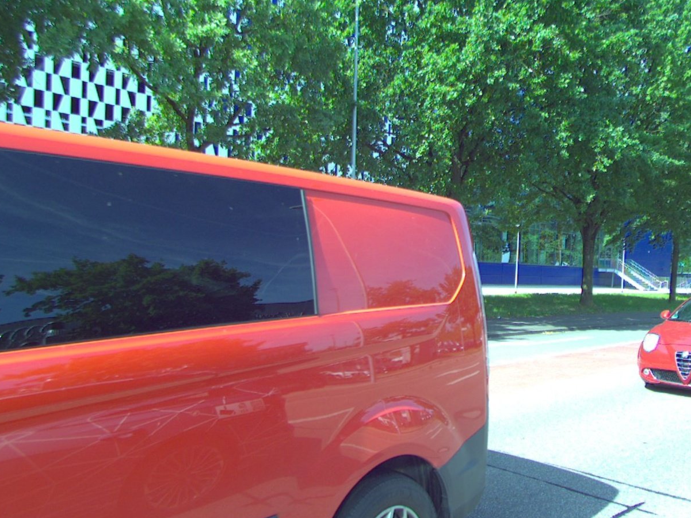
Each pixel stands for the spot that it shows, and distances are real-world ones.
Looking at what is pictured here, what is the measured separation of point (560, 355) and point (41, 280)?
455 inches

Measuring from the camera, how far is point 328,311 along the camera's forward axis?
228 centimetres

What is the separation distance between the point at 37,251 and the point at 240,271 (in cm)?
67

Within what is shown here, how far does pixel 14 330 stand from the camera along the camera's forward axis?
1658 mm

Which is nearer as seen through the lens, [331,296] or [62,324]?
[62,324]

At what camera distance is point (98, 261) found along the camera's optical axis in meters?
1.83

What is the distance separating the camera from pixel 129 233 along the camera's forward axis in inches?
82.7

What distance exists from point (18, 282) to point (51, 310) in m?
0.13

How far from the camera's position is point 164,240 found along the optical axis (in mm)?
2519

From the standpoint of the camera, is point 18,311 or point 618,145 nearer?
point 18,311

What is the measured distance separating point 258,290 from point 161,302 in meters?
0.43

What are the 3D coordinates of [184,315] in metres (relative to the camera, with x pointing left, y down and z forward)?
(0.54, 0.18, 1.91)

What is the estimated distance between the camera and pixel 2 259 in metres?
1.73

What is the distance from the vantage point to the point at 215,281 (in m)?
2.31

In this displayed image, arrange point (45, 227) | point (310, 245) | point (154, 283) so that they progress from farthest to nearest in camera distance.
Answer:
point (310, 245)
point (154, 283)
point (45, 227)

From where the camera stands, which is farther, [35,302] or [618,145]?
[618,145]

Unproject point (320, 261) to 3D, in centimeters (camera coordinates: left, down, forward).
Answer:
(10, 1, 235)

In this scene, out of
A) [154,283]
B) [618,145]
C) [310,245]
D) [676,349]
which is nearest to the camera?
[154,283]

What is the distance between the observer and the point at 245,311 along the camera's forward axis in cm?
202

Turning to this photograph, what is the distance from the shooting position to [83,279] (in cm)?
183

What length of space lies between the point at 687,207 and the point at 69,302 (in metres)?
34.3

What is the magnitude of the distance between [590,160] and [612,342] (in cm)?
568

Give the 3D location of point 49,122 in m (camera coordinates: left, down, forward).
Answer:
(0.90, -0.40, 1.78)
